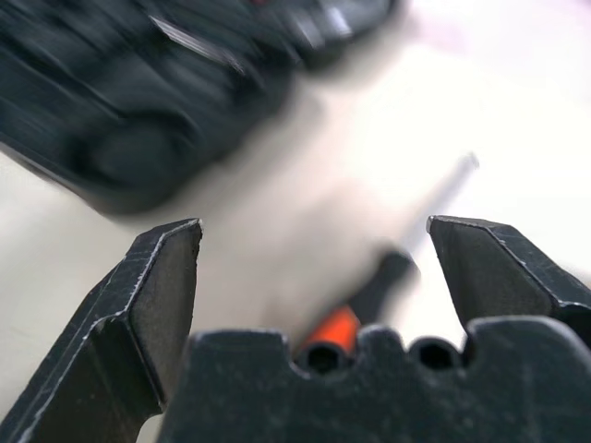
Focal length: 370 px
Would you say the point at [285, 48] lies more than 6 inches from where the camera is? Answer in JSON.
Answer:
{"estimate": true}
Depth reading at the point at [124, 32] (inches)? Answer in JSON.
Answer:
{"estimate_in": 8.8}
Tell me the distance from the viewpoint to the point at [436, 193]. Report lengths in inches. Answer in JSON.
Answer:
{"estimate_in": 8.6}
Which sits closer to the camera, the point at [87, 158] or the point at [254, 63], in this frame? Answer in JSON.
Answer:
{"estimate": "point at [87, 158]"}
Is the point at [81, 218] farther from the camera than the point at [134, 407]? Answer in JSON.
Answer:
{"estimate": true}
